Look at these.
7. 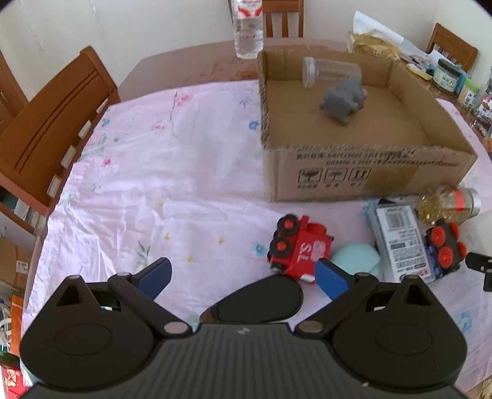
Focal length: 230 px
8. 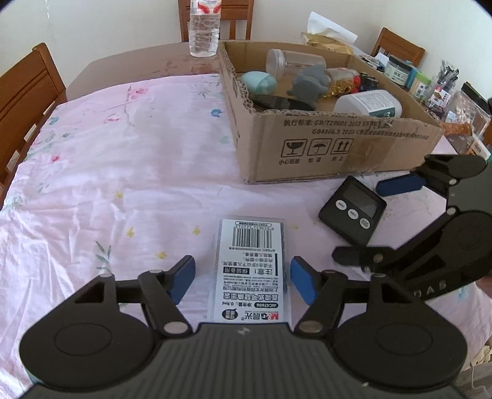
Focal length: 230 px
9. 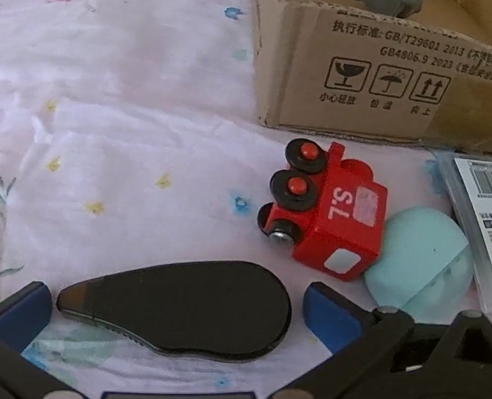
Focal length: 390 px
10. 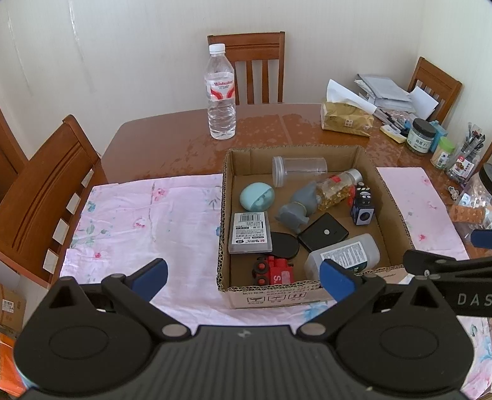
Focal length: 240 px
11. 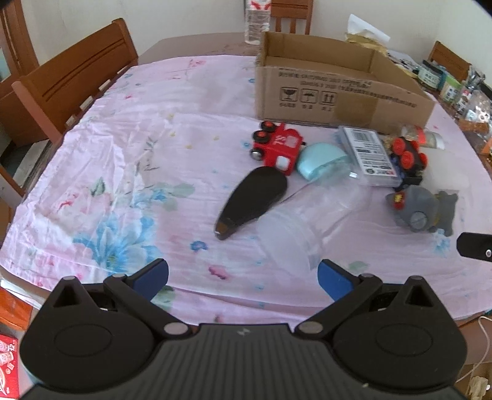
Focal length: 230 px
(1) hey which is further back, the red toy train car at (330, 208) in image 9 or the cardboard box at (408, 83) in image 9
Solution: the cardboard box
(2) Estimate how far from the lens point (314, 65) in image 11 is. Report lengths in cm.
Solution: 38.8 centimetres
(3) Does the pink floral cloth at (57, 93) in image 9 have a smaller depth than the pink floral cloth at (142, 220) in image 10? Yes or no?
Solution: yes
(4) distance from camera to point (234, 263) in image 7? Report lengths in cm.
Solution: 20.2 centimetres
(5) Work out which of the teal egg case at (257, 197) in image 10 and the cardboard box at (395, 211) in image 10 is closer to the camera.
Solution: the cardboard box
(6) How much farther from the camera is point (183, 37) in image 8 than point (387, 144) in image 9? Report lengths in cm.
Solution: 68.0 centimetres
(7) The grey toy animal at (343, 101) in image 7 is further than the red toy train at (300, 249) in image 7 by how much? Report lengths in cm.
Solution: 5.7 centimetres
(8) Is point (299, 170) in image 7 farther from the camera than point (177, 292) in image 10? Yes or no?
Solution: no
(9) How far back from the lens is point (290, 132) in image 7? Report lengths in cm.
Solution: 26.3 centimetres
